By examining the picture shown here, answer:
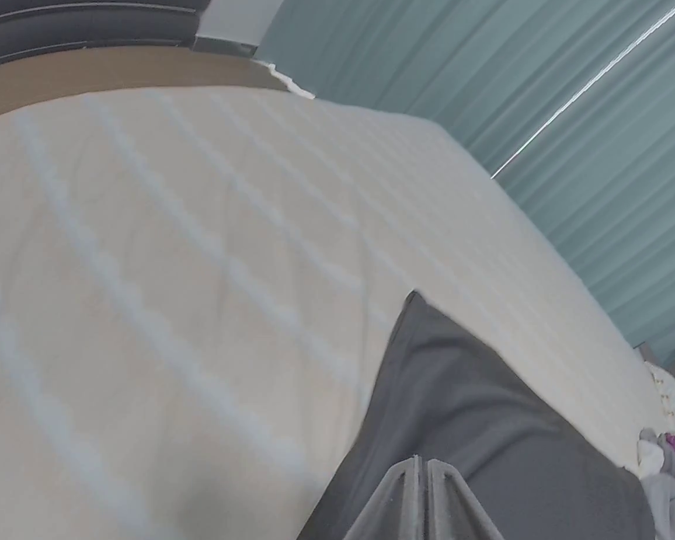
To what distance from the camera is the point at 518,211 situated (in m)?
1.048

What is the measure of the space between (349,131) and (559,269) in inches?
32.72

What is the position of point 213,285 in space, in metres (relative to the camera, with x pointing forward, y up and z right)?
(0.225, -0.009, -0.092)

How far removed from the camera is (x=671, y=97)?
0.711 m

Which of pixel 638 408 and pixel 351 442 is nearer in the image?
pixel 351 442

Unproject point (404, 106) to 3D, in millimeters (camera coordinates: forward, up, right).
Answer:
(1468, 853, 302)

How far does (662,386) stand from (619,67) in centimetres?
149.5

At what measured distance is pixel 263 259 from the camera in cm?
26.4

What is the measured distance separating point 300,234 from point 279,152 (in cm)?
14.6

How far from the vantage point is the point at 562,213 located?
1.173 meters

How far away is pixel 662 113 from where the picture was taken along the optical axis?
76.3 centimetres

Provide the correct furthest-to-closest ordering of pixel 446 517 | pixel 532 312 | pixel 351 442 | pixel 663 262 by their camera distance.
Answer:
pixel 663 262, pixel 532 312, pixel 351 442, pixel 446 517

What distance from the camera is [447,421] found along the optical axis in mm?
228

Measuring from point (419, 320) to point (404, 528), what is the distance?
9.91 inches

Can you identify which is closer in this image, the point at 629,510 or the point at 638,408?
the point at 629,510

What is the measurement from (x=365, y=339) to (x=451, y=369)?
0.096 metres

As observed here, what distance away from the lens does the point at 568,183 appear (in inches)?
44.14

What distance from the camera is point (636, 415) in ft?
1.611

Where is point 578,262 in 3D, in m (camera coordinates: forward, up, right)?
(1.192, 0.070, 1.170)

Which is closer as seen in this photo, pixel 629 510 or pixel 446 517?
pixel 446 517

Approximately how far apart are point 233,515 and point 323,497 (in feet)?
0.176

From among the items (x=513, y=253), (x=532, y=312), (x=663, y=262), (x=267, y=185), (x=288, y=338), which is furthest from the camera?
(x=663, y=262)

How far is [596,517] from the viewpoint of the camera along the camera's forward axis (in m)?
0.208
